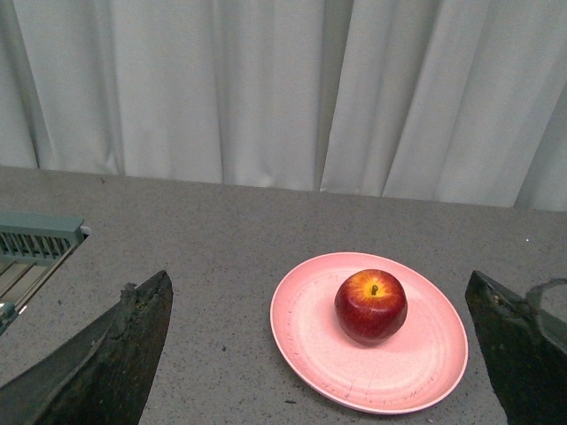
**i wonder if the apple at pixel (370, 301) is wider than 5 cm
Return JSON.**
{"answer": true}

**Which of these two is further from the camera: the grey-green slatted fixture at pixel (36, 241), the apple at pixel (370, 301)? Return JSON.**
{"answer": "grey-green slatted fixture"}

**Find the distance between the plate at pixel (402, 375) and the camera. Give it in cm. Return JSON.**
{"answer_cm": 38.2}

